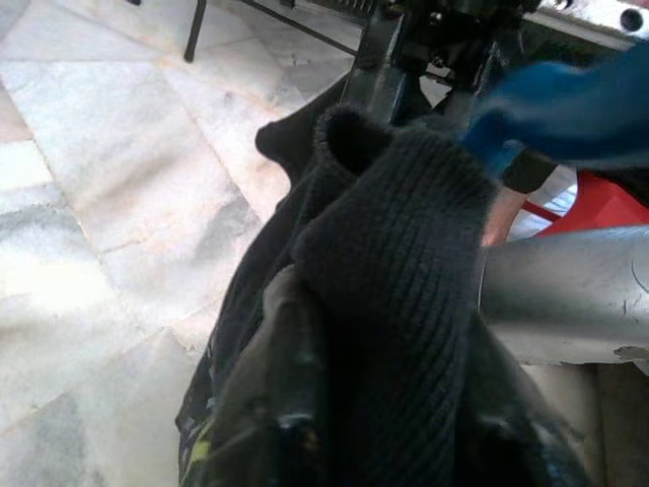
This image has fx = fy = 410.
[INFO] point <202, 308> depth from viewpoint: 80.3 centimetres
[INFO] point <308, 229> depth from viewpoint: 7.2 centimetres
[INFO] point <29, 228> camera depth: 78.0 centimetres
[INFO] further back: point <478, 208> or point <398, 31>: point <398, 31>
